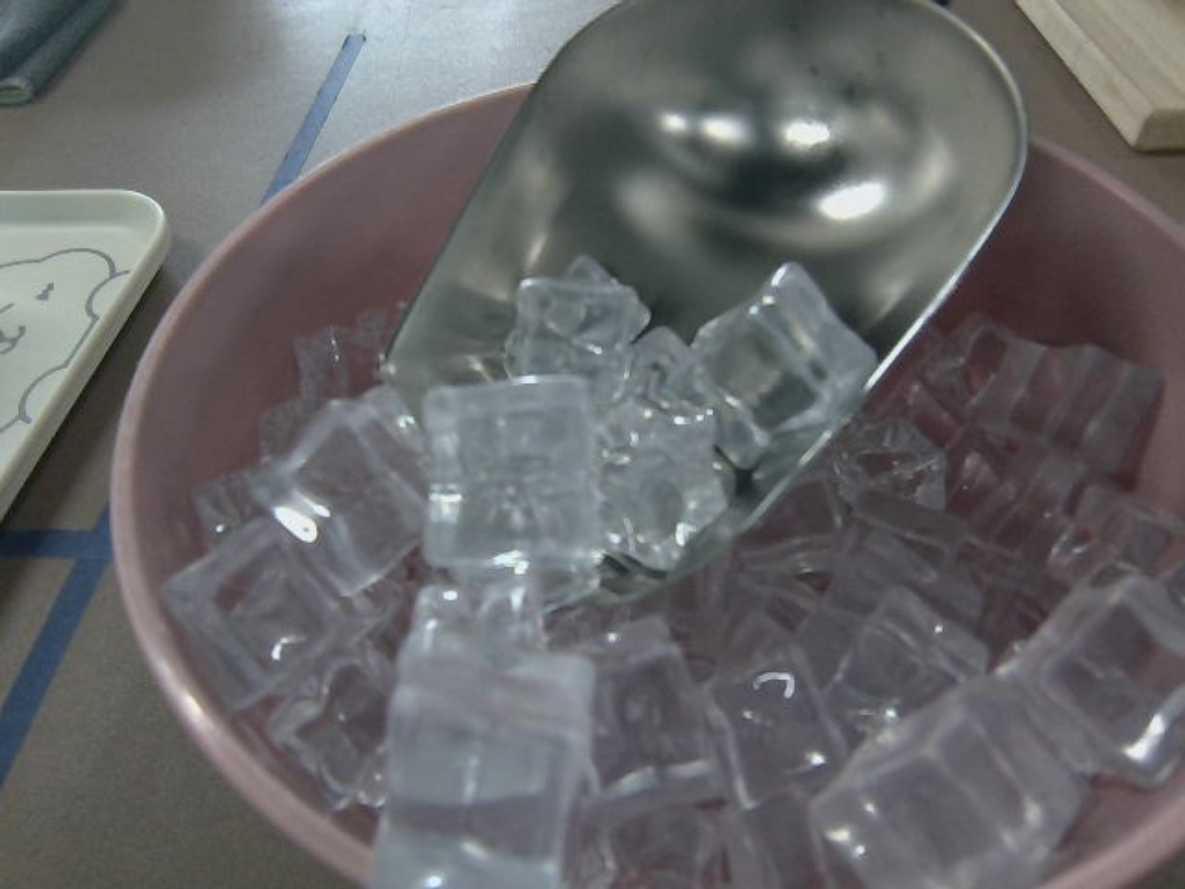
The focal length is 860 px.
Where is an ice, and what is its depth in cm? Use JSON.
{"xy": [780, 369], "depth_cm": 16.4}
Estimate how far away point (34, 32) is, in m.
0.439
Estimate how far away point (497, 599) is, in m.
0.121
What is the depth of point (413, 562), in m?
0.160
